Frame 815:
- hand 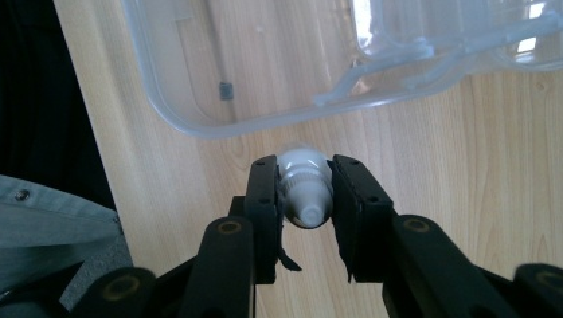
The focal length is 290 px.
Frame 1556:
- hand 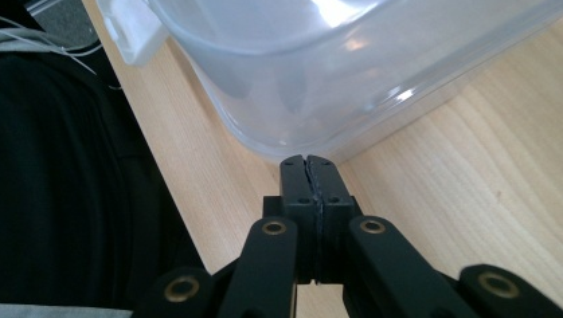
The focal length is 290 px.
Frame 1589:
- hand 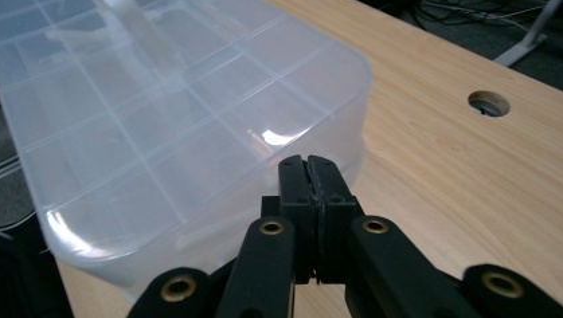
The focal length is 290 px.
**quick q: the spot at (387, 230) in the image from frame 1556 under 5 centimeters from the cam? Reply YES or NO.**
NO

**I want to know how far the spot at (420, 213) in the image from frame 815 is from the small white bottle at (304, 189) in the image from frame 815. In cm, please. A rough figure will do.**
24 centimeters

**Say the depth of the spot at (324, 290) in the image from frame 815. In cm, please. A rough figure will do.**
29 centimeters

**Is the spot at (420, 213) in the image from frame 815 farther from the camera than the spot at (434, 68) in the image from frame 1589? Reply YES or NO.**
NO

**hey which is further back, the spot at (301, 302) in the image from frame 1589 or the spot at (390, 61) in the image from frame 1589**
the spot at (390, 61) in the image from frame 1589

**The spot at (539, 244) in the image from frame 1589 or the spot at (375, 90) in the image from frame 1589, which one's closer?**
the spot at (539, 244) in the image from frame 1589

